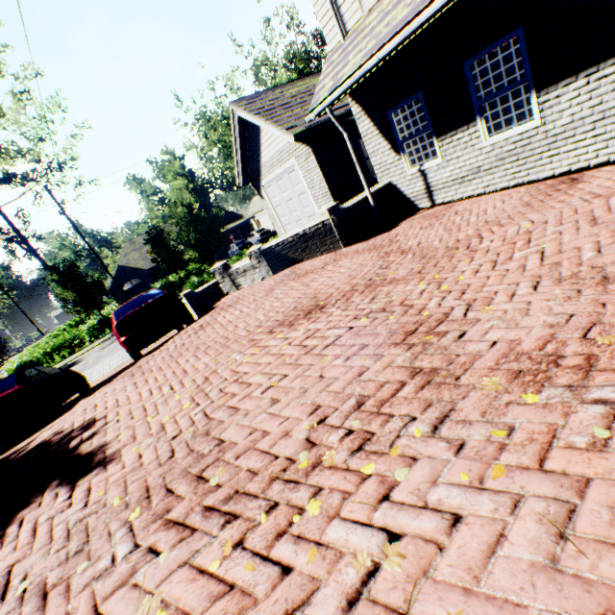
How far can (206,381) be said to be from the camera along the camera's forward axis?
169 inches

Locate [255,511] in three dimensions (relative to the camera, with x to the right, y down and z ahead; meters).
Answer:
(-0.36, 1.41, 2.12)

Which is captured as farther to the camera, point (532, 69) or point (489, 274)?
point (532, 69)

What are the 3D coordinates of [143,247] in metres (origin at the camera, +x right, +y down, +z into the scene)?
(-21.81, -8.00, 40.94)

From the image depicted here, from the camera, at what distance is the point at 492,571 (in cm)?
136

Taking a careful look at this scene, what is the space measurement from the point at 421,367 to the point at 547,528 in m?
1.41

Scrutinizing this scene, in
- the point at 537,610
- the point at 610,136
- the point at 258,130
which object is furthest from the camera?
the point at 258,130

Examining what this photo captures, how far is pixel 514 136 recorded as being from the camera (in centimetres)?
599

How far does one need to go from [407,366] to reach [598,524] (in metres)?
1.56

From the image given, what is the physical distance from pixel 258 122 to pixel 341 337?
33.6 ft

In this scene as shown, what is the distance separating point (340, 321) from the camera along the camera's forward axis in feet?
13.8

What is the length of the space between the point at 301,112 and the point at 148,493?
1178 cm

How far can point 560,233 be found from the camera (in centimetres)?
388

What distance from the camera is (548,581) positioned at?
126cm

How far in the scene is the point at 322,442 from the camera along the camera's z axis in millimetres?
2426

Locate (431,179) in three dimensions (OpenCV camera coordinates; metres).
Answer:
(3.14, -3.24, 7.77)

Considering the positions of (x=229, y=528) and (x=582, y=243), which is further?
(x=582, y=243)

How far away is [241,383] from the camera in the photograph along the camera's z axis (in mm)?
3781

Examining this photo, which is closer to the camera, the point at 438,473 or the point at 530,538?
the point at 530,538

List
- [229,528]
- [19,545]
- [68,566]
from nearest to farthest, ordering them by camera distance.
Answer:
[229,528] → [68,566] → [19,545]

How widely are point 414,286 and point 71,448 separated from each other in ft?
17.9

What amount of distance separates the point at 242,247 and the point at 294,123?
23.8m

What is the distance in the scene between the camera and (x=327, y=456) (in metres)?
2.26
